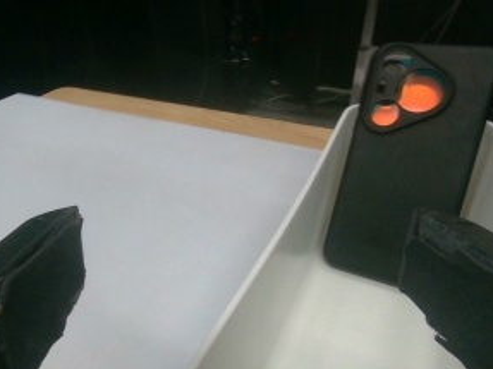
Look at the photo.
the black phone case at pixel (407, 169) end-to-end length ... 16.2 centimetres.
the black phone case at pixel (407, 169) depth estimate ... 24.7 centimetres.
